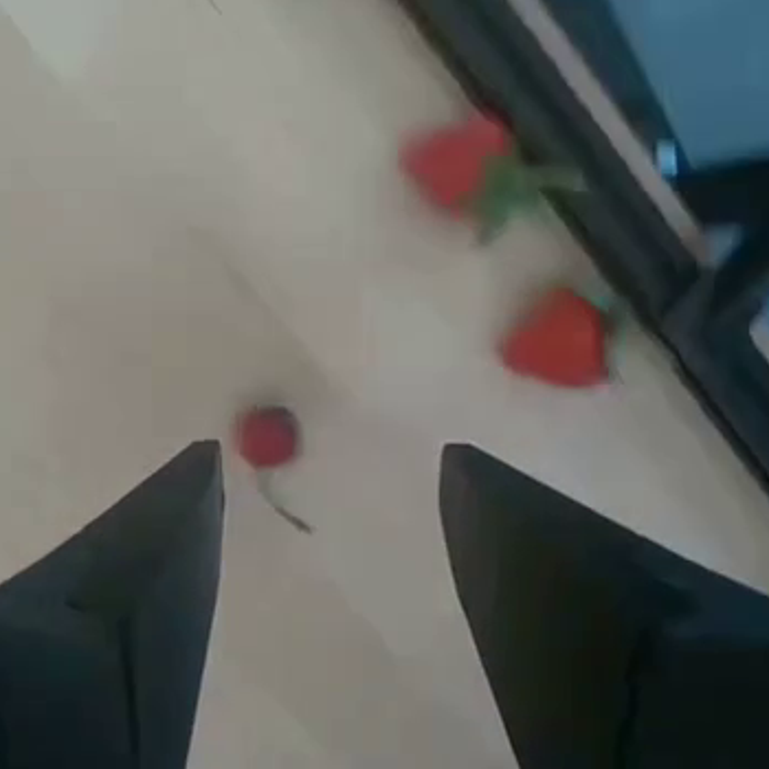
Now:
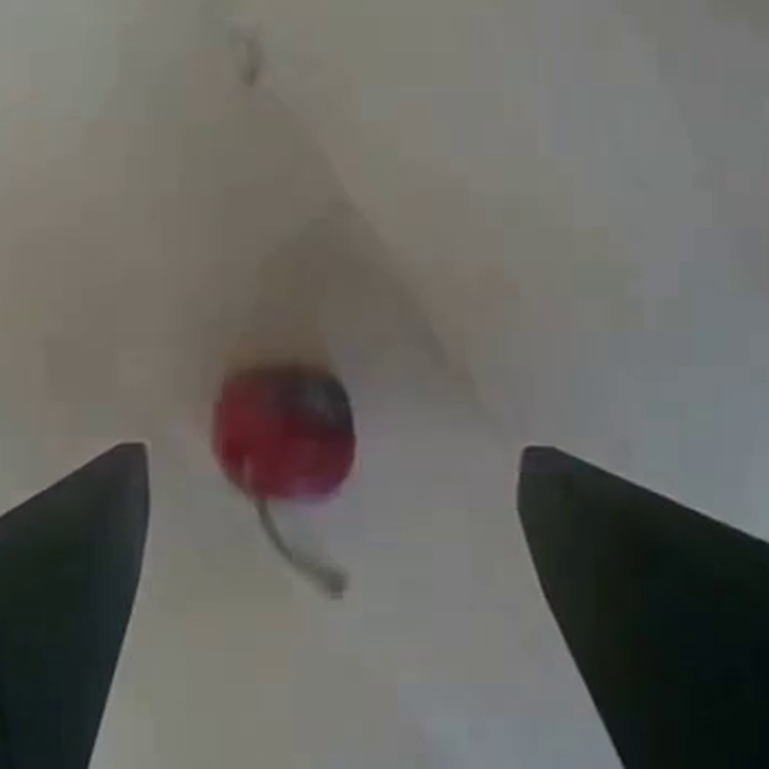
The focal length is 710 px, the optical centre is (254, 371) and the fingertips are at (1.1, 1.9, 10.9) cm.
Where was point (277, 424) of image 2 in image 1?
[267, 437]
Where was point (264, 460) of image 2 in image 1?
[263, 453]
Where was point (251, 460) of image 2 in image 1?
[257, 455]
